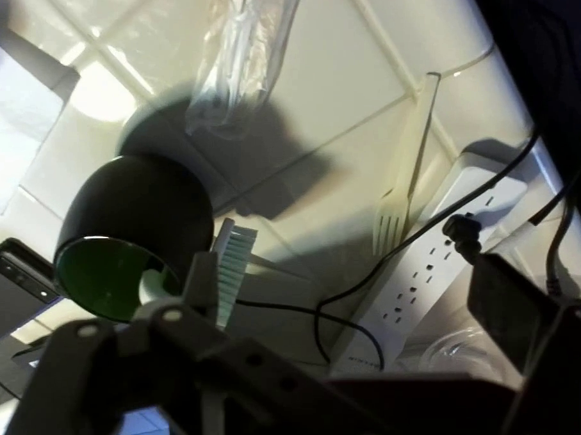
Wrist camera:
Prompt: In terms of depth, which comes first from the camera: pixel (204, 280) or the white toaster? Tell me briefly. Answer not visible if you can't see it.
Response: not visible

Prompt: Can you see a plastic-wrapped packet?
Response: Yep.

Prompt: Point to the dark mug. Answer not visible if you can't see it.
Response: (142, 206)

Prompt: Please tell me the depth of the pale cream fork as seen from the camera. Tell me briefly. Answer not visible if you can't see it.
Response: I'd say 35.6 cm.

